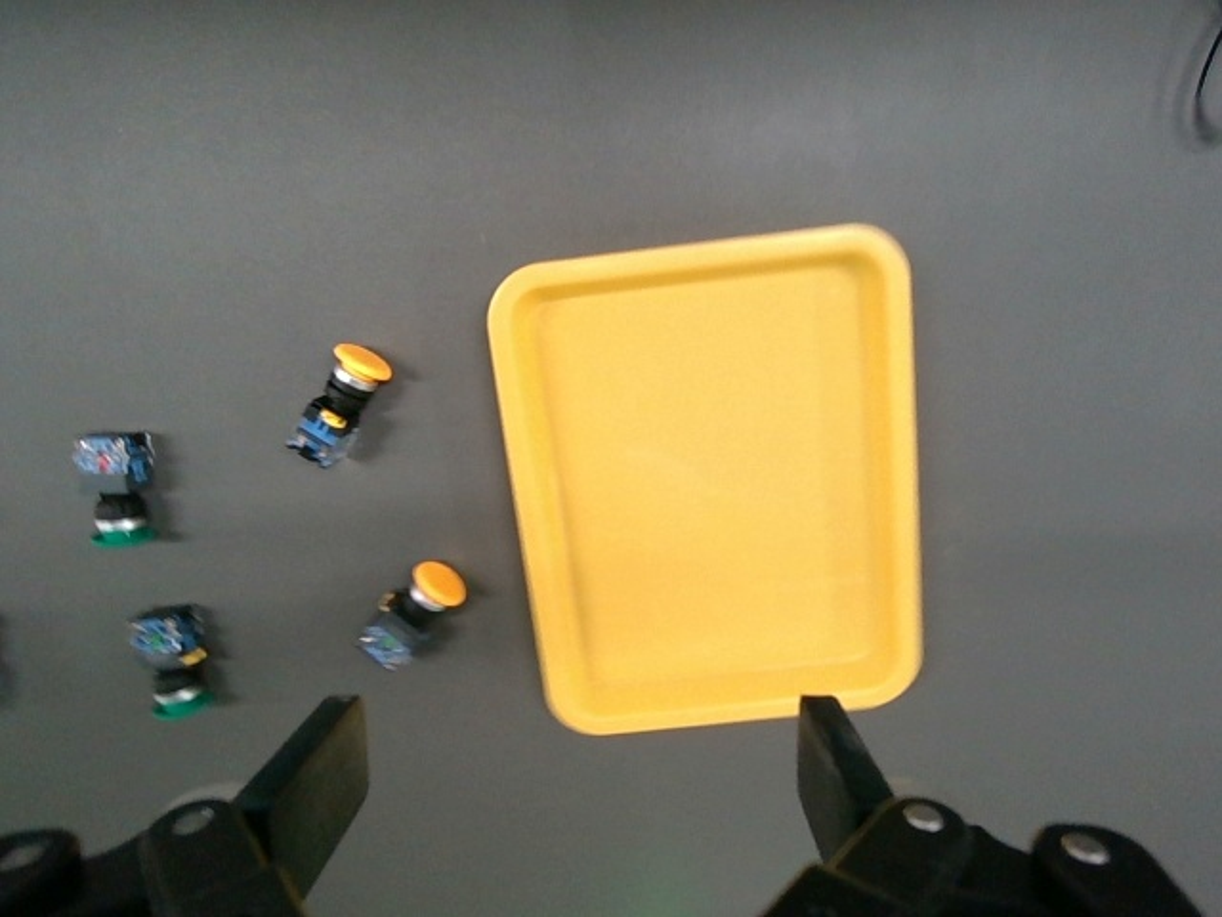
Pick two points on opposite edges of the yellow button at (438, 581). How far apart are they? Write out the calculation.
Real size: about 3.9 cm
Opposite edges: (421, 564), (461, 603)
Size in pixels = sqrt((461 - 421)^2 + (603 - 564)^2) = 56 px
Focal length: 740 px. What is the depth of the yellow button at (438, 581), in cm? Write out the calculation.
Distance from the camera = focal length * real size / size in pixels = 740 * 3.9 / 56 = 51.5 cm
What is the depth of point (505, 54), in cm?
45.5
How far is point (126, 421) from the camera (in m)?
0.515
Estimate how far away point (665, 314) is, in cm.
48.9
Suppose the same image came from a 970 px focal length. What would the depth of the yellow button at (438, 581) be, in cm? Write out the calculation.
Distance from the camera = focal length * real size / size in pixels = 970 * 3.9 / 56 = 67.6 cm
